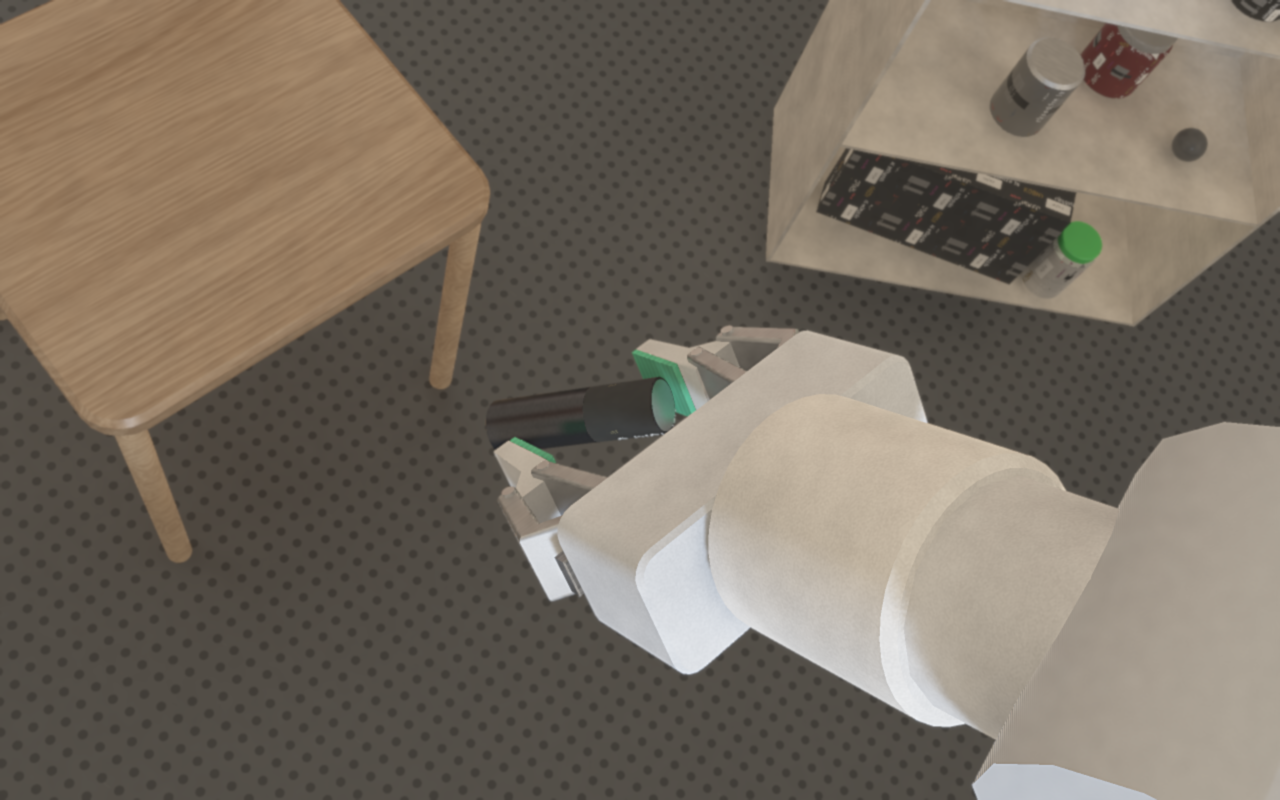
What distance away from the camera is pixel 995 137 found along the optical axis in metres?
1.68

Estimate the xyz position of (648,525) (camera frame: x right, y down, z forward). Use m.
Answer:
(0.002, 0.036, 0.390)

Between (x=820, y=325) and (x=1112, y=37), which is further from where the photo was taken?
(x=820, y=325)

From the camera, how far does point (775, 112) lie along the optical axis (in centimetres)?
199.1

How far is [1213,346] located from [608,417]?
1.74m

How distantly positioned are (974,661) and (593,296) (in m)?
1.53

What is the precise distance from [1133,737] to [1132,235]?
190.4 cm

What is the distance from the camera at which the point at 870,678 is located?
0.34m

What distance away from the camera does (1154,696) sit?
0.26 metres

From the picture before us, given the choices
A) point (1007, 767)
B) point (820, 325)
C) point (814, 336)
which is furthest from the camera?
point (820, 325)

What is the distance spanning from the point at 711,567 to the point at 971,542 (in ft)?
0.29

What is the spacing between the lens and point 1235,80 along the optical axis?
179.5 cm

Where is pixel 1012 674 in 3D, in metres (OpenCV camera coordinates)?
(0.084, 0.062, 0.306)

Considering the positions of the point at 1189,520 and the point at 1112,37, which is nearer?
the point at 1189,520

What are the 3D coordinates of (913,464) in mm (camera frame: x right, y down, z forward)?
(70, 16, 345)

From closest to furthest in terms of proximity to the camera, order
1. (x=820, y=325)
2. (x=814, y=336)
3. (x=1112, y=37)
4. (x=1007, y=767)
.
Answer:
1. (x=1007, y=767)
2. (x=814, y=336)
3. (x=1112, y=37)
4. (x=820, y=325)

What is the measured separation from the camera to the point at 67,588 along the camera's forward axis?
1.55m

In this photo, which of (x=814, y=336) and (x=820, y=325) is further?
(x=820, y=325)

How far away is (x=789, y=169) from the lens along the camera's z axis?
1849 millimetres

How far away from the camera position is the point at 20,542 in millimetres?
1562

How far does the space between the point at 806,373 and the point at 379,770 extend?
1.25 meters

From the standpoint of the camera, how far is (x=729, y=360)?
48.9 cm

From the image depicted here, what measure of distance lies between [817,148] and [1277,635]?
1504 mm
